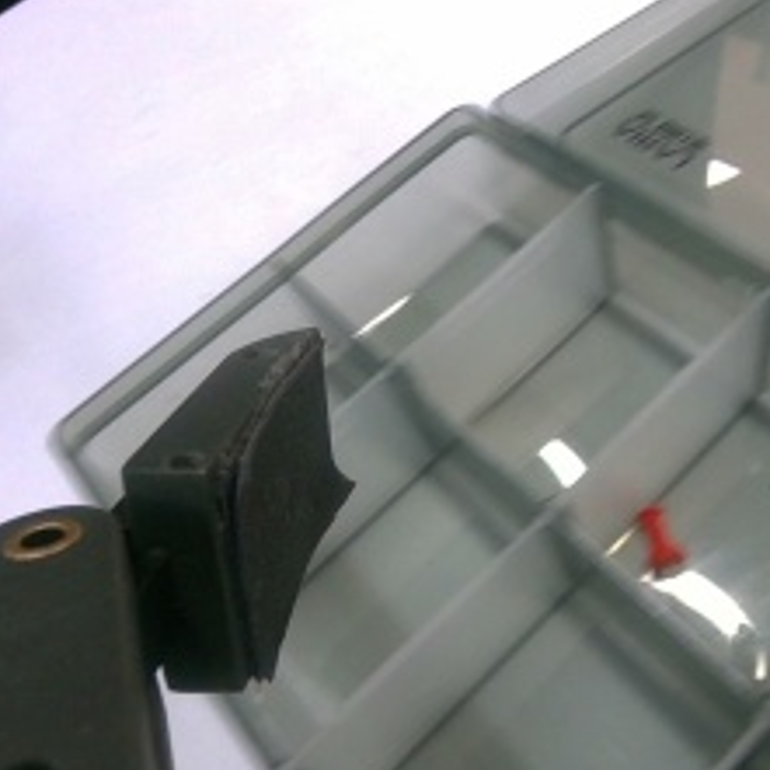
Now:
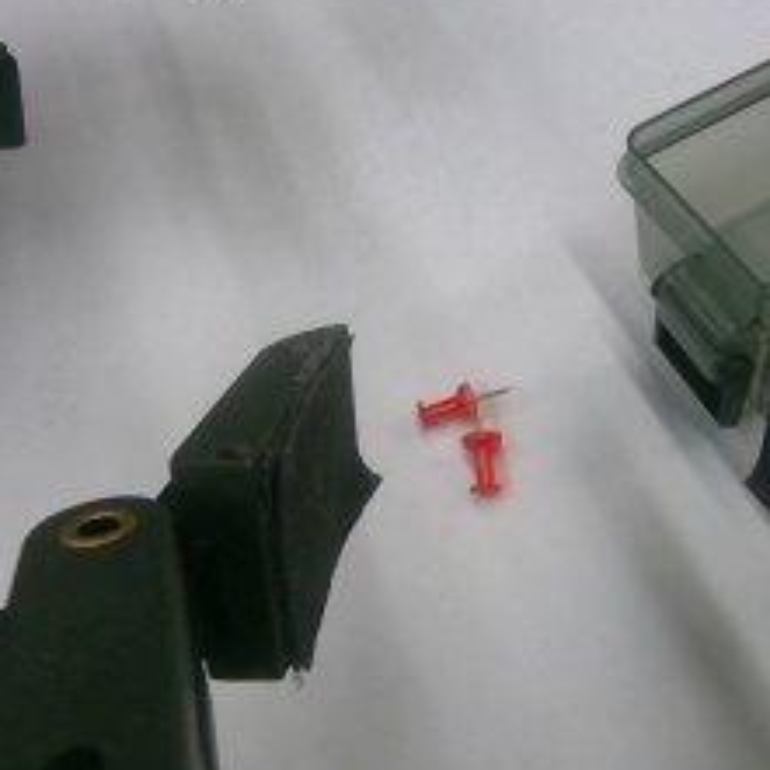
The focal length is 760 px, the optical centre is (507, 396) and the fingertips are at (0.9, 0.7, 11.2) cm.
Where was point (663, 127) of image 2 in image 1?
[91, 413]
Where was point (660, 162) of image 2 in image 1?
[93, 448]
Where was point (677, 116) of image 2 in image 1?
[99, 404]
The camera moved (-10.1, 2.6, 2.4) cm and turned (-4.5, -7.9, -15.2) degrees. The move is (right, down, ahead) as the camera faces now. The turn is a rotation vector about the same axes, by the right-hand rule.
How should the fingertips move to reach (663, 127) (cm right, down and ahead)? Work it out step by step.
Same point in image 1: (91, 413)
Lens distortion: small
Without the rotation = (91, 413) rotated by (4.5, 7.9, 15.2) degrees = (232, 264)
Parallax in x = 232 − 663 = -431 px
Pixels from centre = 232 − 507 = -275 px
Depth = (focal length × move right − pixels from centre × move ahead) ÷ parallax = (760 × (-10.1) − (-275) × 2.4) ÷ (-431) = (-7676 − (-660)) ÷ (-431) = -7016 ÷ (-431) = 16.3 cm
Right of the camera = (x − centre x) × depth ÷ focal length = (663 − 507) × 16.3 ÷ 760 = 3.3 cm
Down from the camera = (y − centre y) × depth ÷ focal length = (127 − 396) × 16.3 ÷ 760 = -5.8 cm
Offset = (right, down, depth) − fingertips = (3.3, -5.8, 16.3) − (0.9, 0.7, 11.2) = (2.4, -6.5, 5.1) cm
Would the fingertips close on that exact spot? no
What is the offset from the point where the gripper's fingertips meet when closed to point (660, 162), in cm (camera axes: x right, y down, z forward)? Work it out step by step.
Same point in image 1: (93, 448)
Lens distortion: small
Without the rotation = (93, 448) rotated by (4.5, 7.9, 15.2) degrees = (227, 297)
Parallax in x = 227 − 660 = -433 px
Pixels from centre = 227 − 507 = -280 px
Depth = (focal length × move right − pixels from centre × move ahead) ÷ parallax = (760 × (-10.1) − (-280) × 2.4) ÷ (-433) = (-7676 − (-672)) ÷ (-433) = -7004 ÷ (-433) = 16.2 cm
Right of the camera = (x − centre x) × depth ÷ focal length = (660 − 507) × 16.2 ÷ 760 = 3.3 cm
Down from the camera = (y − centre y) × depth ÷ focal length = (162 − 396) × 16.2 ÷ 760 = -5.0 cm
Offset = (right, down, depth) − fingertips = (3.3, -5.0, 16.2) − (0.9, 0.7, 11.2) = (2.4, -5.7, 5.0) cm
Would the fingertips close on that exact spot? no
